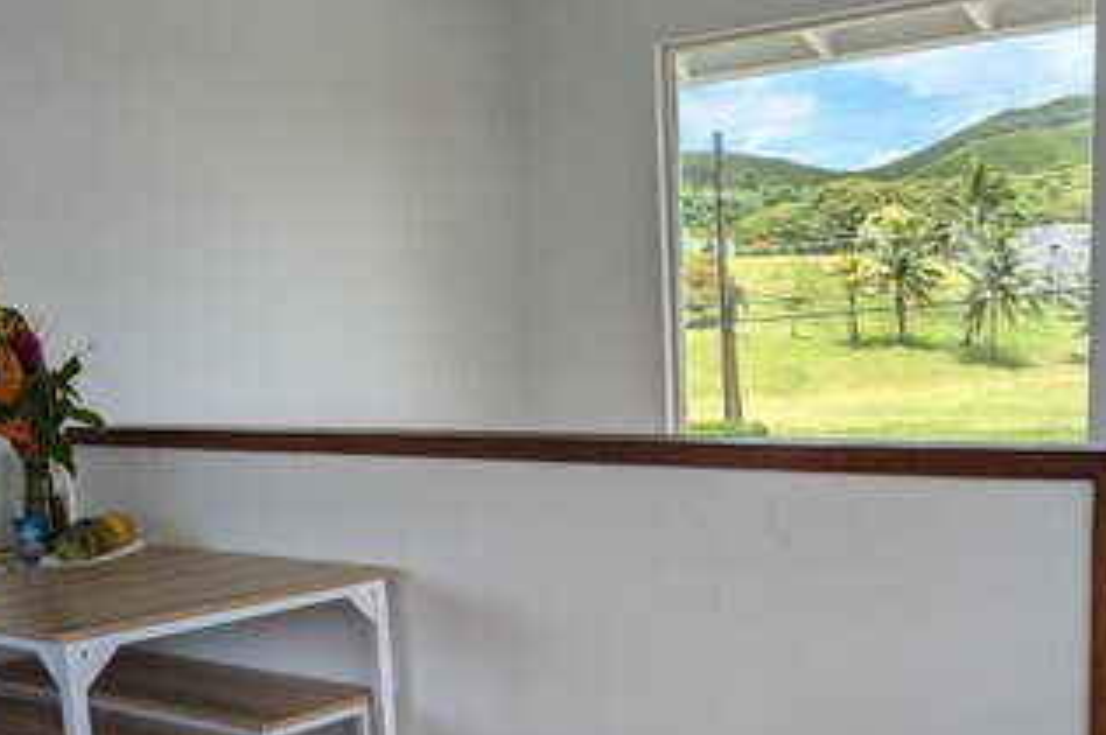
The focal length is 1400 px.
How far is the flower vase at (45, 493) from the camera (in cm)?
339.5
